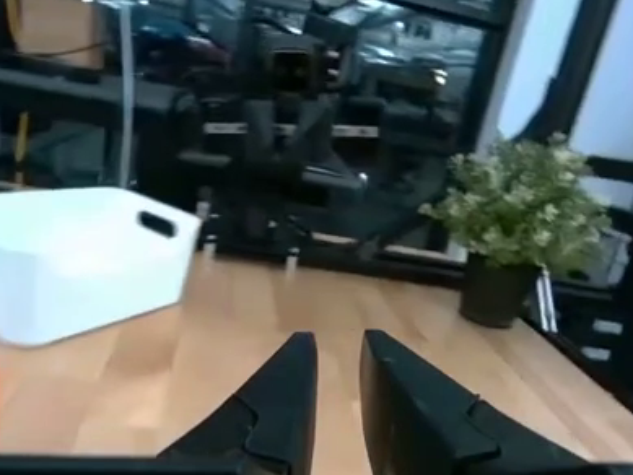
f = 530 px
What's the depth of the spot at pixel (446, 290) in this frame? 69.2cm
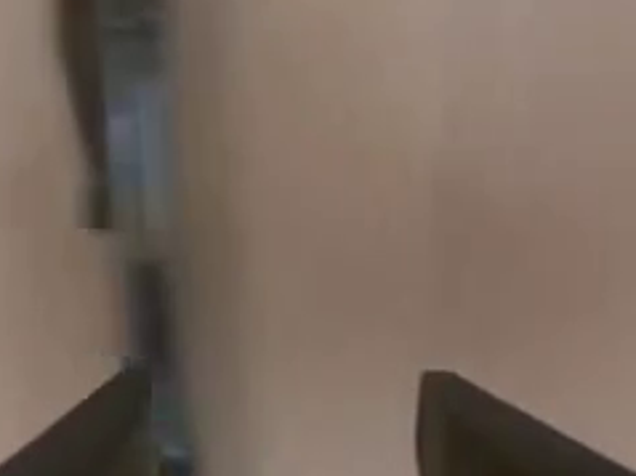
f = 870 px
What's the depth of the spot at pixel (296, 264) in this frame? 12.6cm
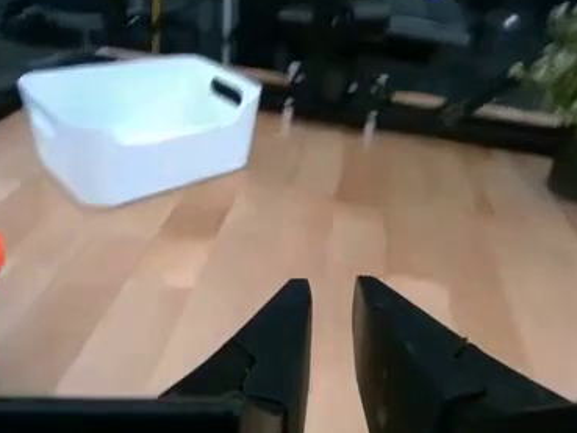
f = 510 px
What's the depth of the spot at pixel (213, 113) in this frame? 55.3cm
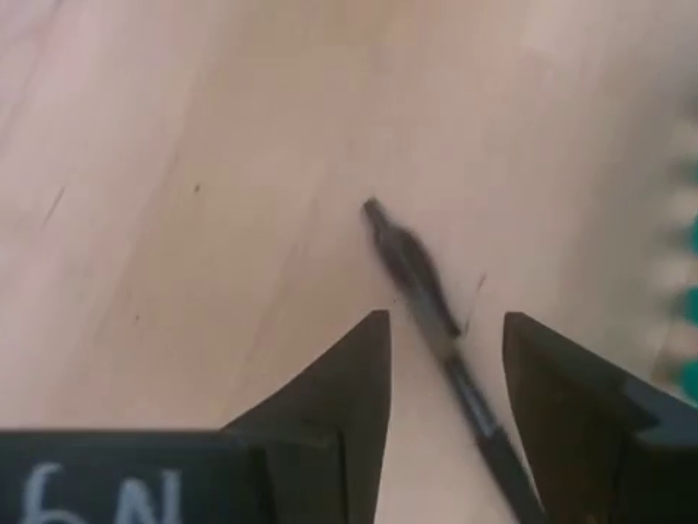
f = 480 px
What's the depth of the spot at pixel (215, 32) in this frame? 16.5cm
